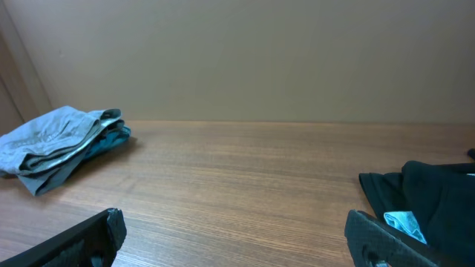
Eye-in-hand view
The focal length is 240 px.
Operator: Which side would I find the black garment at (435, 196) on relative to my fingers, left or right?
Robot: Going by the photo, right.
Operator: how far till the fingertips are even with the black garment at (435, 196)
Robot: 17.2 cm more.
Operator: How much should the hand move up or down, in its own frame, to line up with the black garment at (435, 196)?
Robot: Move the gripper 12.9 cm down.
